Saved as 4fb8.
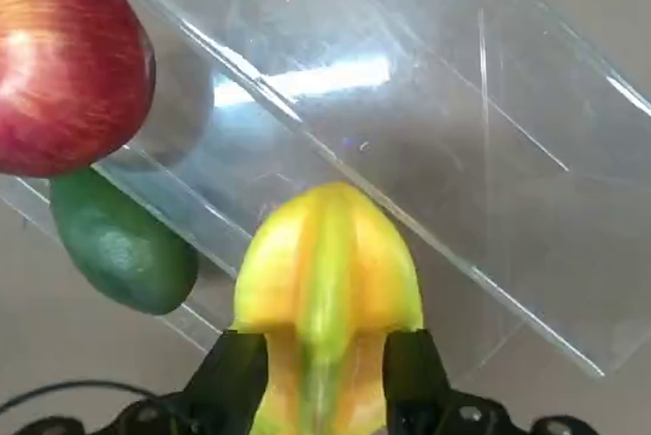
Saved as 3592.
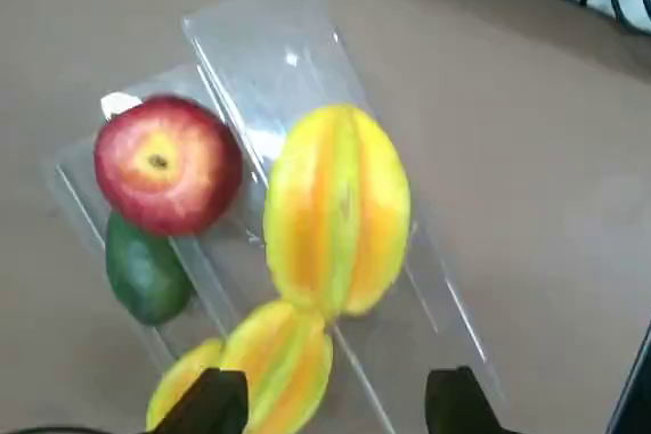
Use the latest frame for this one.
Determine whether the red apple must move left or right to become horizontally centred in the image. right
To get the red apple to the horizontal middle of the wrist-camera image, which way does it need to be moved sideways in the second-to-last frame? right
